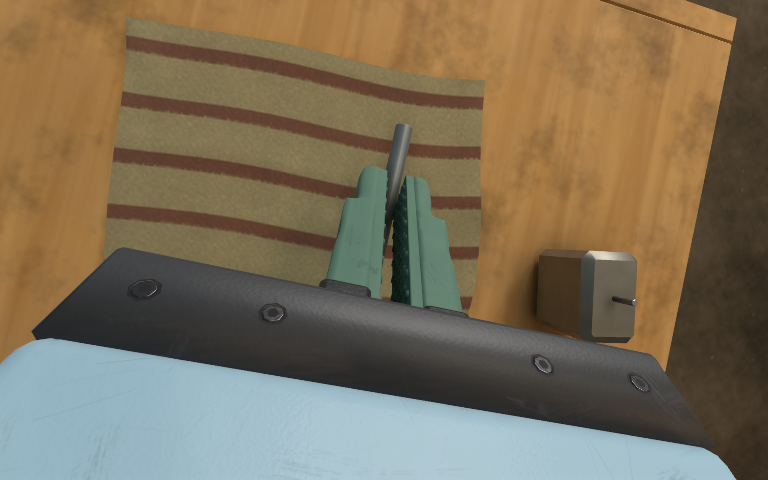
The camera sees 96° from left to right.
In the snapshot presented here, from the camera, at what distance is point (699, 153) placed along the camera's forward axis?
223mm

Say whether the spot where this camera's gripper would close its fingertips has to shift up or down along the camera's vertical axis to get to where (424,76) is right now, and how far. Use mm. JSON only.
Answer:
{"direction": "up", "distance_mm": 74}

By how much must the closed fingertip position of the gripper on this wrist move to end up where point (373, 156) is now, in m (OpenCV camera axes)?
(-0.009, -0.027, 0.047)

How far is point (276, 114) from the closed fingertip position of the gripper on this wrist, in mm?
89

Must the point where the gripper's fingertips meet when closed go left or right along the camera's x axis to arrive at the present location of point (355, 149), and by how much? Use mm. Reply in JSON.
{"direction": "left", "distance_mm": 19}

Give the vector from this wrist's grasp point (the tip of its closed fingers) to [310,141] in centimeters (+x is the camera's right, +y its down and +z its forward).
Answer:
(-4.4, -3.4, 4.3)

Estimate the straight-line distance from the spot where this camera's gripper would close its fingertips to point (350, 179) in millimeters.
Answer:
52

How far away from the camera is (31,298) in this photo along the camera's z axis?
0.18 m

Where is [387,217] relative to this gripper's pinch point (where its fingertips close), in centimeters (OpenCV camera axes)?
(-0.1, 1.1, -0.1)

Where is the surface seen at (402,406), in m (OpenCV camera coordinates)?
(0.003, 0.025, 0.051)

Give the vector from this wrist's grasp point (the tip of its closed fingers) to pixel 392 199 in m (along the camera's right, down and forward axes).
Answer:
(0.001, 0.003, 0.000)

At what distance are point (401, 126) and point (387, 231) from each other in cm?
4.6

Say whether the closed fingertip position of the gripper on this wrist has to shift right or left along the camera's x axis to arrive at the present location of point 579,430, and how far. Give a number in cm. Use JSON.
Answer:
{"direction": "right", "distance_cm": 2.9}

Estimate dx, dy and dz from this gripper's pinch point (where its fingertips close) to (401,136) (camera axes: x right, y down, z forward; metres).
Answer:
(0.005, -0.024, 0.000)

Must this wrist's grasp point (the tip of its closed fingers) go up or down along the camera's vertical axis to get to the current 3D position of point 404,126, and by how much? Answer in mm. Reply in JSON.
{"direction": "up", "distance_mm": 29}

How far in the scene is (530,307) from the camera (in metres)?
0.21

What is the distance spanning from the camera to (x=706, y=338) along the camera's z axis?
867 mm

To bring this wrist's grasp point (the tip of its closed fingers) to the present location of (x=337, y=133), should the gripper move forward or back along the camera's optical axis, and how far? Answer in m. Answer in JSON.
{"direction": "forward", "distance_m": 0.045}
